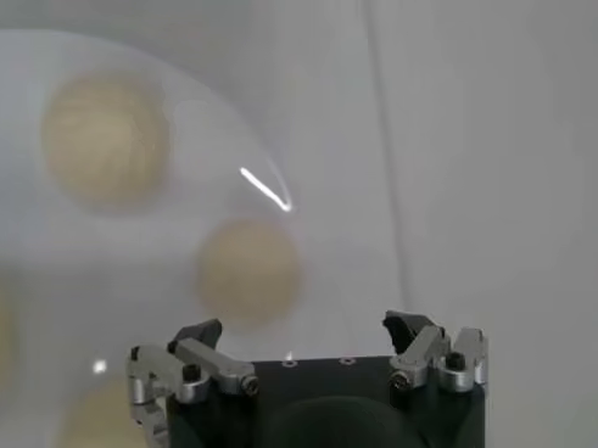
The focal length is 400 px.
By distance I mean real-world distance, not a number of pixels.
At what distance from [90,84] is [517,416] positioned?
0.491 meters

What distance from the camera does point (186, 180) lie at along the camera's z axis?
12.43 inches

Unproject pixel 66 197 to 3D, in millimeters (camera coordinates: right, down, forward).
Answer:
(-153, -17, 256)

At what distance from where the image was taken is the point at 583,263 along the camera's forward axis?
0.422 metres

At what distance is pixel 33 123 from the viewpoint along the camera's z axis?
0.247 m

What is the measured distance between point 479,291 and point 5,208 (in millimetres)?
428

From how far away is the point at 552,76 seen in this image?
43.8 cm

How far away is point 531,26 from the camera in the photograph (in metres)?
0.443

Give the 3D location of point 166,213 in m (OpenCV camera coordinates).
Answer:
(-0.101, -0.008, 0.300)

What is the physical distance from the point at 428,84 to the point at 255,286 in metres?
0.308

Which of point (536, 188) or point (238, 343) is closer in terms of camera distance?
point (238, 343)

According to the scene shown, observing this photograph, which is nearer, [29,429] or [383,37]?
[29,429]

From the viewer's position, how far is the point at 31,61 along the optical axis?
0.246 meters

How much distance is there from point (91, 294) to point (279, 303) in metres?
0.156

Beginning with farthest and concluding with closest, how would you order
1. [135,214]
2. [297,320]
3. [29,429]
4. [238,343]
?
[297,320] → [238,343] → [135,214] → [29,429]

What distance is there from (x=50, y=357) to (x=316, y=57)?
0.386 meters

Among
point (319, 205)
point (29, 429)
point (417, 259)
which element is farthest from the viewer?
point (417, 259)

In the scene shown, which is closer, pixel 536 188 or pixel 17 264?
pixel 17 264

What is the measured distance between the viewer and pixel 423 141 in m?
0.470

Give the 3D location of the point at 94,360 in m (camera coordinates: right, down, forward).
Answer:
(-0.133, 0.089, 0.252)

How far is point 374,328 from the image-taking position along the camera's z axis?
17.47 inches

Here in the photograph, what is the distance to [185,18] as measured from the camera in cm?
35.0

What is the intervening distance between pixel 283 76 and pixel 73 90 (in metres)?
0.213
